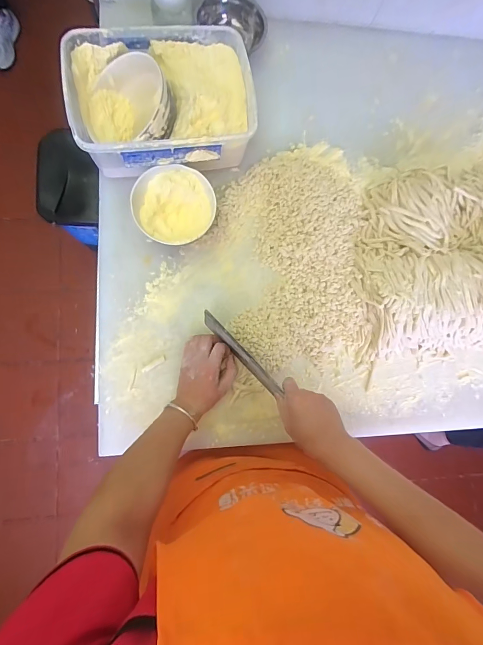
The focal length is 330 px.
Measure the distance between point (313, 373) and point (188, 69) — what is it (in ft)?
1.936

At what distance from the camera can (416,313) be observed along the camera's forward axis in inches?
23.82

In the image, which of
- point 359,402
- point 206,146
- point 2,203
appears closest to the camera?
point 206,146

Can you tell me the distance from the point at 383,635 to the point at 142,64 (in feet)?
2.439

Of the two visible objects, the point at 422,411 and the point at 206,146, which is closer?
the point at 206,146

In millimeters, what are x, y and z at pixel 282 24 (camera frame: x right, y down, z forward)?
(90, -651, 720)

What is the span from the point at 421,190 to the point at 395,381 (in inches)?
14.70

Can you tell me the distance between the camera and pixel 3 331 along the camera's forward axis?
1.326 meters

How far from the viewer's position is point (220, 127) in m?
0.571

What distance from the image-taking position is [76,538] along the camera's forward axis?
32.5cm

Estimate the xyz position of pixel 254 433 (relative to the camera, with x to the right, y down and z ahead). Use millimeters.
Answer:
(25, 210, 623)

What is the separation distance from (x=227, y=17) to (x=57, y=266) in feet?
3.545

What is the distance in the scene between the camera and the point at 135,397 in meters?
0.597

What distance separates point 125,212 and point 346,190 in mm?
437

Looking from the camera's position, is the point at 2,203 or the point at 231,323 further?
the point at 2,203

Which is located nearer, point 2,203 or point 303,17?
point 303,17

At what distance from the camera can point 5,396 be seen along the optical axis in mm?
1294

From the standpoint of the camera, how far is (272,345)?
2.035 feet

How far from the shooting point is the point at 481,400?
685 mm

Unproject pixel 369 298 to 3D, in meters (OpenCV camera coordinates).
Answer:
(0.246, -0.046, 0.634)

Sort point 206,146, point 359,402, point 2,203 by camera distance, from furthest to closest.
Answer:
point 2,203 > point 359,402 > point 206,146

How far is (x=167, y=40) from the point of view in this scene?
0.571 m

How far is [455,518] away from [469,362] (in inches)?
15.85
